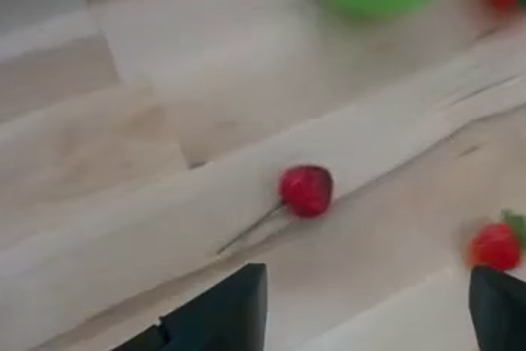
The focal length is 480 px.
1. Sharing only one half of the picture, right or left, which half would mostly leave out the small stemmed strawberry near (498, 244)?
left
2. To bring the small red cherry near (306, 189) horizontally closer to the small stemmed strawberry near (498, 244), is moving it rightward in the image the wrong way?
no
